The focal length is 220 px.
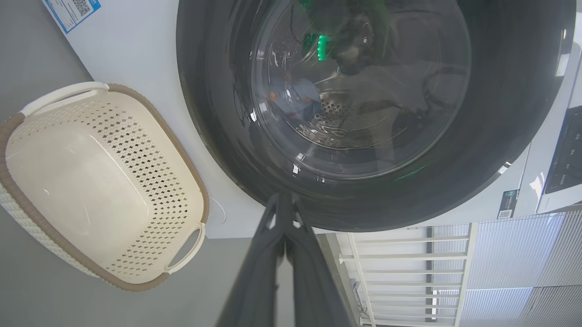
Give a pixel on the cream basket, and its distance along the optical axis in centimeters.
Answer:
[114, 136], 40.8 centimeters

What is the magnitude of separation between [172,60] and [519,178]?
55.2 centimetres

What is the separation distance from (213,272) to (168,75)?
1.631ft

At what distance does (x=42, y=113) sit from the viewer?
26.3cm

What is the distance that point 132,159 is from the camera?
0.436 metres

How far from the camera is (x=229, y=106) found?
0.326m

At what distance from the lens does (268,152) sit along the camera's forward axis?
0.364 meters

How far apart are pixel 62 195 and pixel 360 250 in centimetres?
163.9

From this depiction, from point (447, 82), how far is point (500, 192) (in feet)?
0.675

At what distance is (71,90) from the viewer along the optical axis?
268 millimetres

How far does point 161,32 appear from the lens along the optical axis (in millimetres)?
319

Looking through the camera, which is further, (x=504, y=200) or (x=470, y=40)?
(x=504, y=200)

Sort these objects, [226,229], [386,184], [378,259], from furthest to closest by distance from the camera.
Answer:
[378,259] > [226,229] > [386,184]

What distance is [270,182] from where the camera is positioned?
0.373m

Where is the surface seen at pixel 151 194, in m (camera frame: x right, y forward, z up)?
(-0.296, 0.469, -0.076)

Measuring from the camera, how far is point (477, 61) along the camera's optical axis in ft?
0.813

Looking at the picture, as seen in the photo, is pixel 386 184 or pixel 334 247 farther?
pixel 334 247

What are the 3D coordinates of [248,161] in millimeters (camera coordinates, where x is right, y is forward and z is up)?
(-67, 358, -6)
